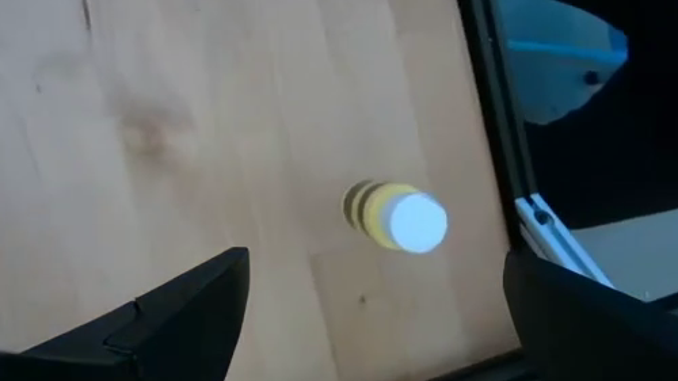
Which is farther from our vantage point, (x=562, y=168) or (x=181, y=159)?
(x=562, y=168)

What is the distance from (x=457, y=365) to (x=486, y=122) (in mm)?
174

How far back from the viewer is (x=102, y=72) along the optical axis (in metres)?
0.258

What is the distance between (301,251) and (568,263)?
0.170m

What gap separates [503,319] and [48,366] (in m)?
0.321

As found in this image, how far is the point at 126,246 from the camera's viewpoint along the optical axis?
265mm

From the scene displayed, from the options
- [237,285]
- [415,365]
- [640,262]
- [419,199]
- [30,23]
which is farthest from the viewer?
[640,262]

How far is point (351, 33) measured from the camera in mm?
287

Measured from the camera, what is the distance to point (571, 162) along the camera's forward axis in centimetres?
32.5

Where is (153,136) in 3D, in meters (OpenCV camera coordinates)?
(-0.113, -0.033, 0.265)

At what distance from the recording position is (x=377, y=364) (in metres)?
0.299

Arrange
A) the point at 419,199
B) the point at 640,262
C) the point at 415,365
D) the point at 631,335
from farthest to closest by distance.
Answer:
the point at 640,262 → the point at 415,365 → the point at 419,199 → the point at 631,335

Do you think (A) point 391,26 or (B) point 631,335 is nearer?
(B) point 631,335

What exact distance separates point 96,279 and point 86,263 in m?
0.012

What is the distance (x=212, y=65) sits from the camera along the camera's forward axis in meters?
0.270

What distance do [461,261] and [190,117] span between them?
0.674 feet

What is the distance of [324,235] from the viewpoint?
0.289m

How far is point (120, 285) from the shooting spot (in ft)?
0.869

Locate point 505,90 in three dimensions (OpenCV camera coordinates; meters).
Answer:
(0.117, -0.071, 0.310)

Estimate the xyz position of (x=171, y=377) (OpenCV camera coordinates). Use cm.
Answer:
(-2.6, 2.9, 6.8)

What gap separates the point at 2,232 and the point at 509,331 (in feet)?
1.104

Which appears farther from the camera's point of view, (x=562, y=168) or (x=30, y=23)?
(x=562, y=168)

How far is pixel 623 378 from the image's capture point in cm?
6.9
